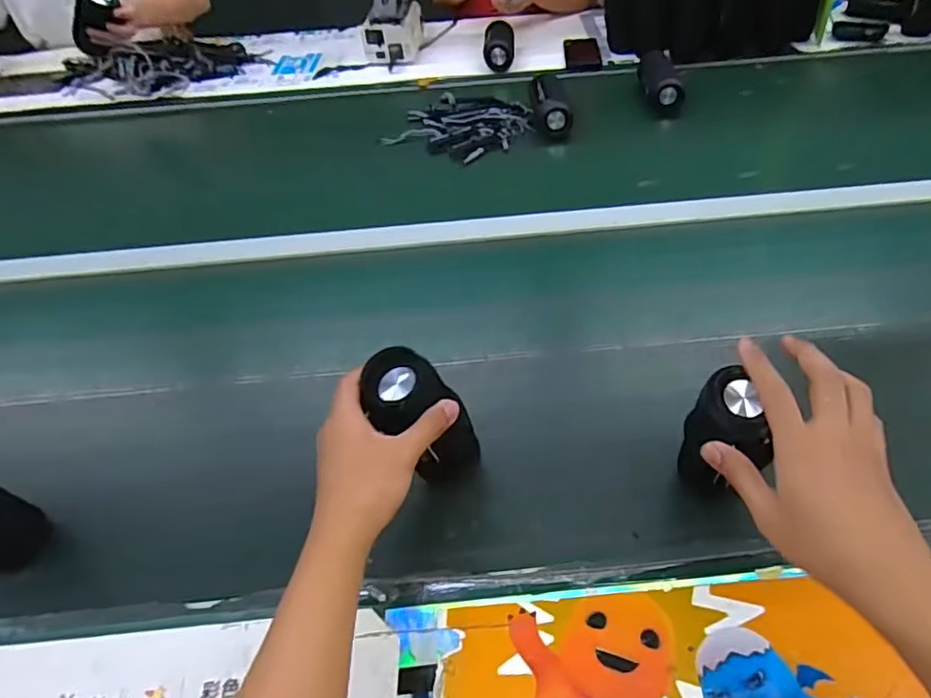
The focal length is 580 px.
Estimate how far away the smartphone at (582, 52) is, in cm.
131.5
